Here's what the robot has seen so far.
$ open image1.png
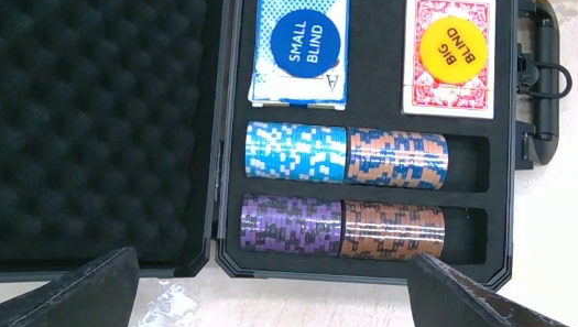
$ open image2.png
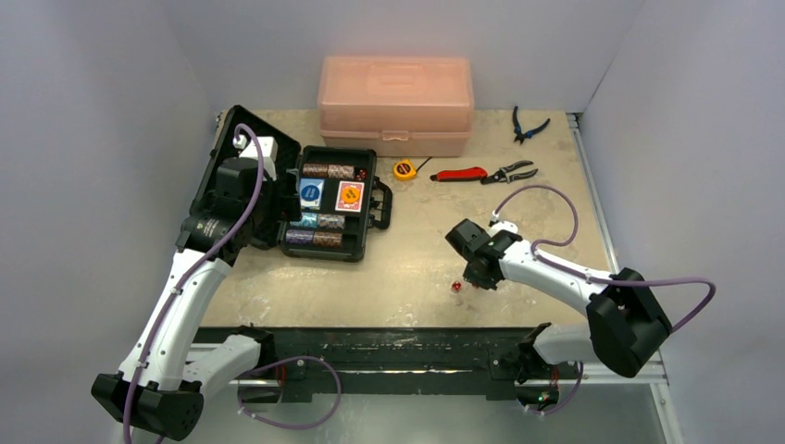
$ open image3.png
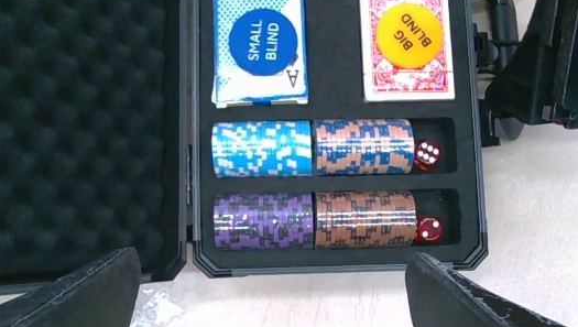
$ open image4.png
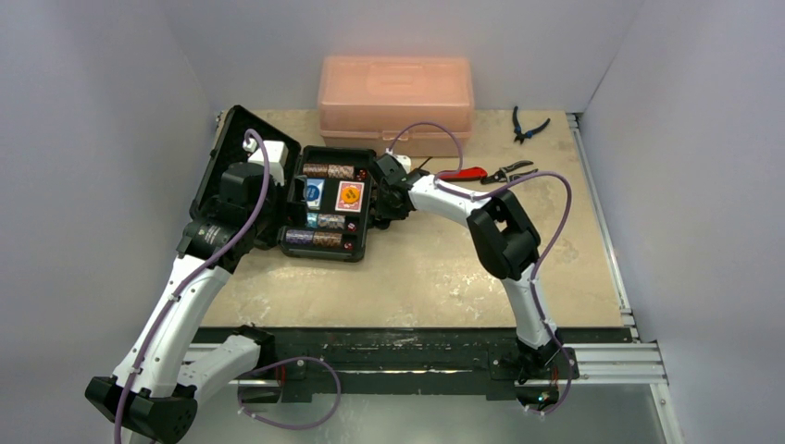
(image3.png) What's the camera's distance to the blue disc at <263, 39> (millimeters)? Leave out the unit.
340
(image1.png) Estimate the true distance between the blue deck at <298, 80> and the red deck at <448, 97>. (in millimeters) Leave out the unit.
107
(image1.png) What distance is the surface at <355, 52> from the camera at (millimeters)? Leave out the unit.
343
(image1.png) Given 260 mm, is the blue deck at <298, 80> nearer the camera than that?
No
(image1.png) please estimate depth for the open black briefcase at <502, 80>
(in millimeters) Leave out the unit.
347
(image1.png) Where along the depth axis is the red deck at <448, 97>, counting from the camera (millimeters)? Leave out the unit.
337
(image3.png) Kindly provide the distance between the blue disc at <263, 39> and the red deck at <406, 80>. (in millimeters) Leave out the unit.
107
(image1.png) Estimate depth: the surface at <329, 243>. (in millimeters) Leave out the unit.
317
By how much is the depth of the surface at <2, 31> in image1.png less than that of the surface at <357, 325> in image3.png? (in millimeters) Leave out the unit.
119
